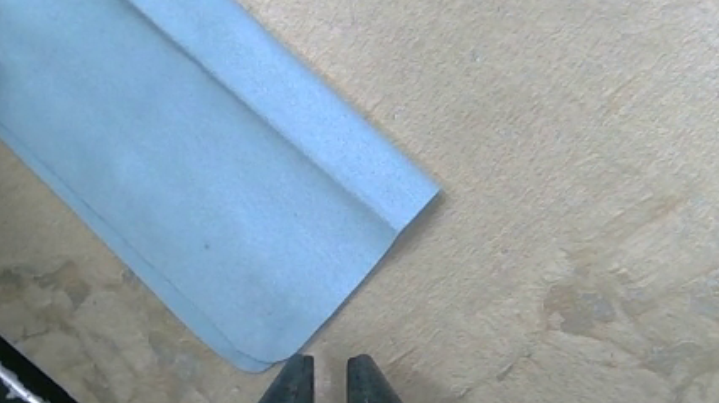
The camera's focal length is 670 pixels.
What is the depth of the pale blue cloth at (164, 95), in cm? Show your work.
True size ≈ 6.8 cm
Opposite edges: (67, 202), (242, 10)
Size in the image = √((242 − 67)² + (202 − 10)²) = 260 px
Depth = focal length × true size ÷ size in the image = 670 × 6.8 ÷ 260 = 17.5 cm
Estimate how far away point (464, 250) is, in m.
0.16
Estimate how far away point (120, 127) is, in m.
0.17
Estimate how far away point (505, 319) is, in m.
0.16
